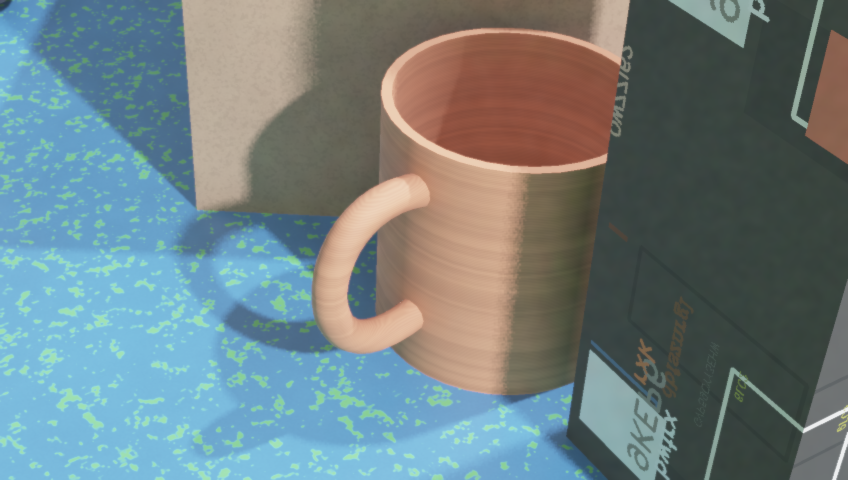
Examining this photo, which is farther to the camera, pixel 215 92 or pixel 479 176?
pixel 215 92

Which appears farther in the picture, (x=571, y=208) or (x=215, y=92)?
(x=215, y=92)

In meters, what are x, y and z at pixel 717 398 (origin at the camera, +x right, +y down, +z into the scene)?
(0.071, 0.038, 0.335)

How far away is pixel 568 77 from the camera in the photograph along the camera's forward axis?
0.43 m

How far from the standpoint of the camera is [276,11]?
17.20 inches

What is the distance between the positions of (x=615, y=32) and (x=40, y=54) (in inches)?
9.82

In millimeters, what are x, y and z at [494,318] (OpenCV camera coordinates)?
(20, 22, 399)

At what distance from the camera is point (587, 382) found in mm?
384

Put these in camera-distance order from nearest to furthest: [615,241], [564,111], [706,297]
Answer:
[706,297] < [615,241] < [564,111]

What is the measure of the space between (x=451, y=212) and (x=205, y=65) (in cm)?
11.4

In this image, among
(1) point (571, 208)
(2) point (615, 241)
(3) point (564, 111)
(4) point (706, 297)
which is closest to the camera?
(4) point (706, 297)

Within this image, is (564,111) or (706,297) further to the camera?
(564,111)

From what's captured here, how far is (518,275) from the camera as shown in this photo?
1.277 ft

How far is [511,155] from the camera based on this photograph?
0.46m

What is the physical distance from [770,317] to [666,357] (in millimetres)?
44

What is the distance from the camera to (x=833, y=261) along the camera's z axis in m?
0.29

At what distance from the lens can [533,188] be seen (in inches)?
14.61

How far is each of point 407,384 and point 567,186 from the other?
0.281 ft

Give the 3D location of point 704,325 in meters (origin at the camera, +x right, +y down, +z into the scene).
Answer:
(0.067, 0.020, 0.331)

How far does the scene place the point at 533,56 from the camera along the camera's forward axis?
0.43 metres

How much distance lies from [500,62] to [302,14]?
64mm

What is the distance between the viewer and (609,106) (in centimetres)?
42.6
